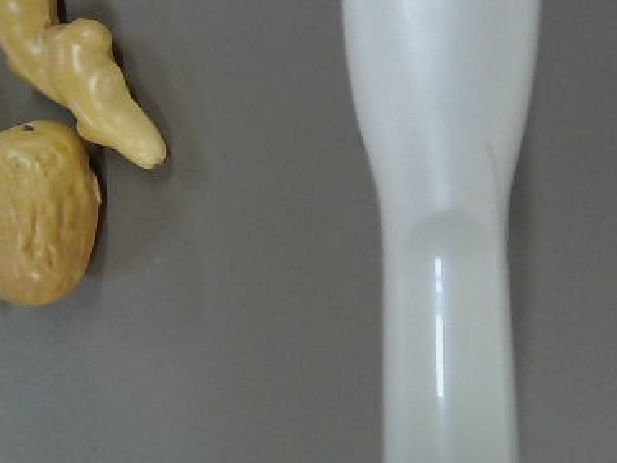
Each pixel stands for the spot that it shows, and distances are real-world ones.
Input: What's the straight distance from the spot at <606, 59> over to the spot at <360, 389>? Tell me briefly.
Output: About 184mm.
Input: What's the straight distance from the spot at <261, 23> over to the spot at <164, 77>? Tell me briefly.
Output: About 60mm.
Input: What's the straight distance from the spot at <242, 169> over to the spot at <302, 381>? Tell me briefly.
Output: About 107mm.
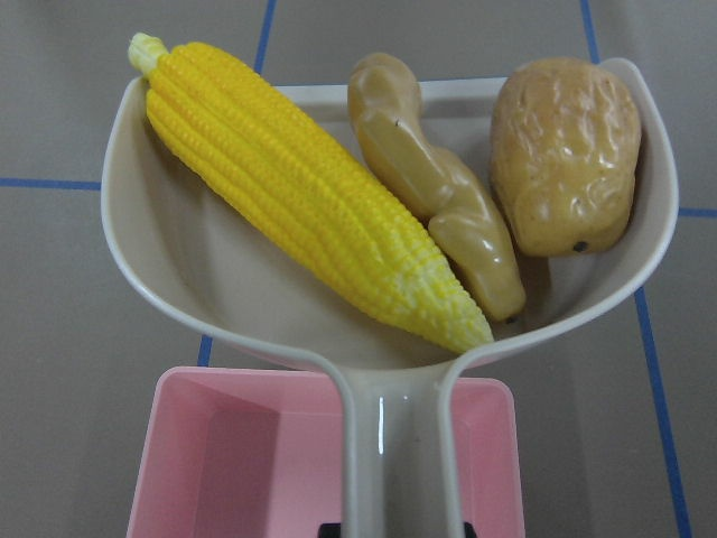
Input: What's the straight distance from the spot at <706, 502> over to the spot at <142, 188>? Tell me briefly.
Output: About 476mm.
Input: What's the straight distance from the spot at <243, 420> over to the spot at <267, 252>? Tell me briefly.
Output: About 276mm.
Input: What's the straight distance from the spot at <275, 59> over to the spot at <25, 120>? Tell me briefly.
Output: About 289mm.
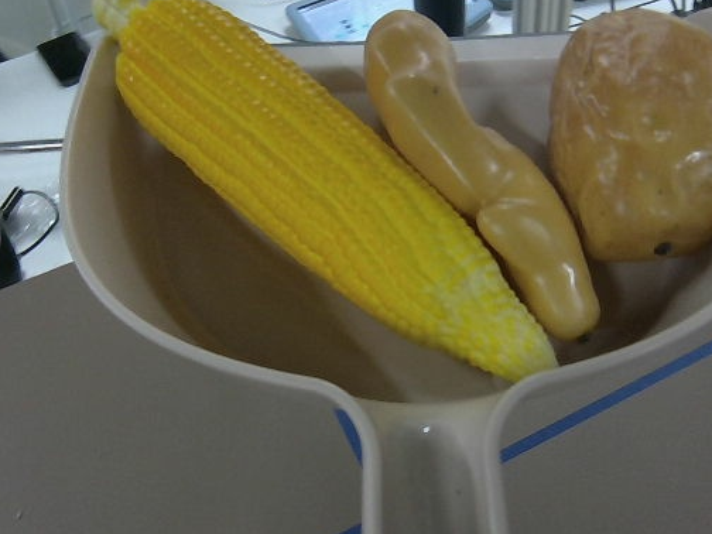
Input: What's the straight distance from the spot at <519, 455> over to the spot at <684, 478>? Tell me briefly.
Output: About 122mm.
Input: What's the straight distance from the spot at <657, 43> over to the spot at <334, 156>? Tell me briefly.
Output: About 92mm.
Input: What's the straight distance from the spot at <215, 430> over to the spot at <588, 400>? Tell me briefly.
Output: About 312mm.
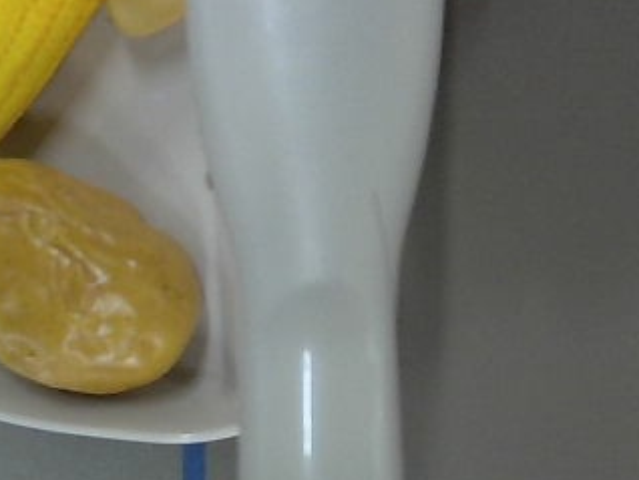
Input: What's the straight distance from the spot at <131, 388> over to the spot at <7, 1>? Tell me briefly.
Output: About 122mm.
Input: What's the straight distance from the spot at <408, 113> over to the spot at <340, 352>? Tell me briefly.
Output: About 37mm.
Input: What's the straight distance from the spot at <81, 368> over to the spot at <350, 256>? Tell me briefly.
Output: About 166mm.
